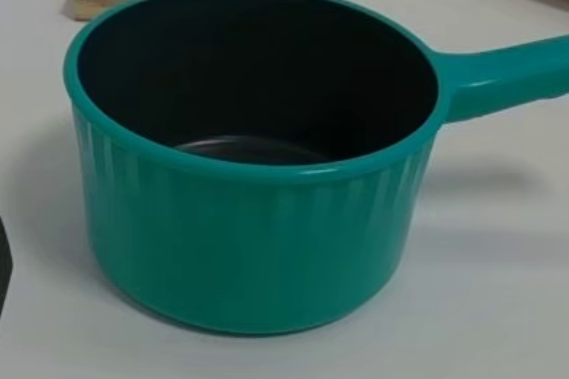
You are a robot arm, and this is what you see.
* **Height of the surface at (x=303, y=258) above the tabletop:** 3.1 centimeters
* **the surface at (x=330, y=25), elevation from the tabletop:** 5.5 centimeters
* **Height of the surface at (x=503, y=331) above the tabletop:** 0.0 centimeters
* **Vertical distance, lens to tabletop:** 18.1 centimeters
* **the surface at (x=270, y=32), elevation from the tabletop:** 4.8 centimeters
